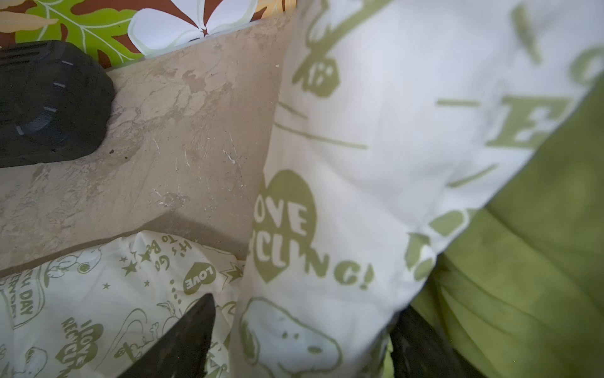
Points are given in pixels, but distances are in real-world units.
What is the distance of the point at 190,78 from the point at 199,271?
0.880ft

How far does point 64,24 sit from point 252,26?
26.9cm

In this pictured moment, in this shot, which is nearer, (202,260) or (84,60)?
(202,260)

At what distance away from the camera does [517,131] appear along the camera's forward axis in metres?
0.05

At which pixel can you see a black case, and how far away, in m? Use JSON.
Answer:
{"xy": [49, 98], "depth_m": 0.238}

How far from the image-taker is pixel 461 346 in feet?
0.34

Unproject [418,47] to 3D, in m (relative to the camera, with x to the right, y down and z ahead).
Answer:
(0.029, -0.032, 0.051)

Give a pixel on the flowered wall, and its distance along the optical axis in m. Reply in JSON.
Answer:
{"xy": [183, 23], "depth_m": 0.353}

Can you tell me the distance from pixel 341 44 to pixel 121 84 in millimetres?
412

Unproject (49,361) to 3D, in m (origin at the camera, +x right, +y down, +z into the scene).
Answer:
(-0.217, 0.141, 0.182)

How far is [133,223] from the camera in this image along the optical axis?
0.824 ft

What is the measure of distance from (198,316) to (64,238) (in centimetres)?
29.8

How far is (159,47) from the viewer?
37.0 cm

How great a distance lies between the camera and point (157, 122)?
0.30 meters

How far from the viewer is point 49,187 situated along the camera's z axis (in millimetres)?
276

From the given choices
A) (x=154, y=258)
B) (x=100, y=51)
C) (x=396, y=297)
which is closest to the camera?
(x=396, y=297)

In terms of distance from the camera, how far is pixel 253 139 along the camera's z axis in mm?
277

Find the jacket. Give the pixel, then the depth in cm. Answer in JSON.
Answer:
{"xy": [376, 156], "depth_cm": 5.3}

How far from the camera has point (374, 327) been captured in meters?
0.06

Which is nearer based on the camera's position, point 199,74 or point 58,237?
point 58,237
